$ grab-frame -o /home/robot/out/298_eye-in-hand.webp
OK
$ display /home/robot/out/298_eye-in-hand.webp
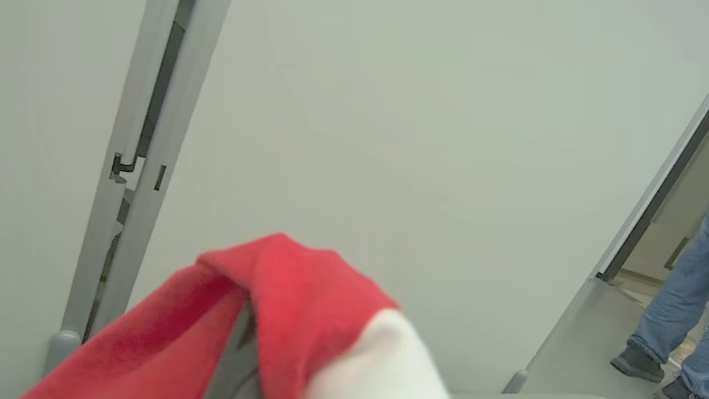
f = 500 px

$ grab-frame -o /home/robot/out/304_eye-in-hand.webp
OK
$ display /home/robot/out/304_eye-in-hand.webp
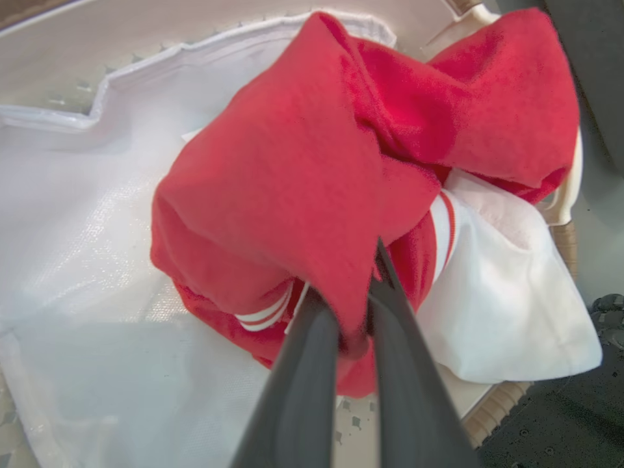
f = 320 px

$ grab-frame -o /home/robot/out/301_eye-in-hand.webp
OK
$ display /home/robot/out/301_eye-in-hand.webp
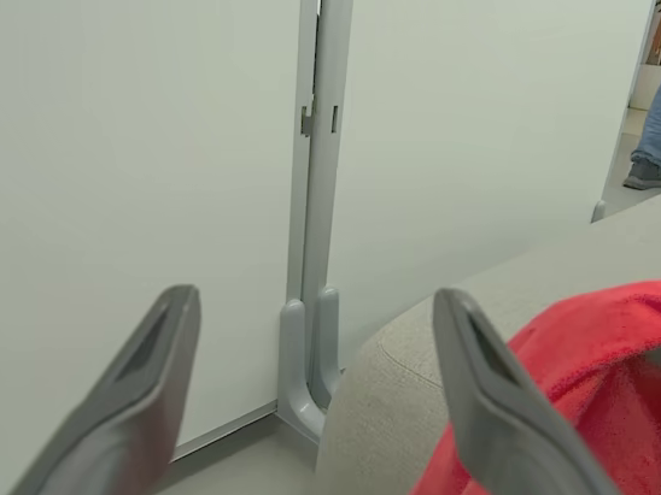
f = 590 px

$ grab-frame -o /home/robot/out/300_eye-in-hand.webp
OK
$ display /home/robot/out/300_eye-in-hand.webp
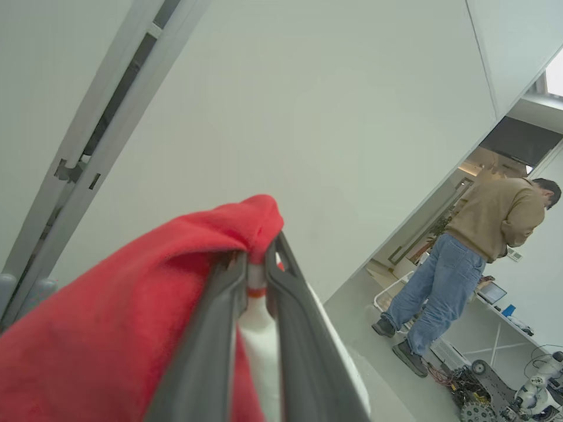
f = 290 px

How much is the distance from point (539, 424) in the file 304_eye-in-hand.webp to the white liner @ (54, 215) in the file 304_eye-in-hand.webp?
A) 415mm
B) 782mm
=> A)
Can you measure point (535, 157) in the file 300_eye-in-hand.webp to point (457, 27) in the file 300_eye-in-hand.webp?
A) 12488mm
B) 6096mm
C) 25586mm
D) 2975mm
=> D)
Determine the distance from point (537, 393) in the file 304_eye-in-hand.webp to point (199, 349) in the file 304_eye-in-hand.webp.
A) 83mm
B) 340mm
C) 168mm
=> B)
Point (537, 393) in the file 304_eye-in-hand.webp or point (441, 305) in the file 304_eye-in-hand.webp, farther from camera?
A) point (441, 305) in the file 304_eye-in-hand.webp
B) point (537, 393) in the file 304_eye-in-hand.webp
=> B)
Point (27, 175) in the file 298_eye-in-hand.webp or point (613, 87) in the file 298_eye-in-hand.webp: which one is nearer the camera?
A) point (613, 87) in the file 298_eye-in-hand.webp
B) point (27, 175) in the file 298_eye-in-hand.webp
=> B)
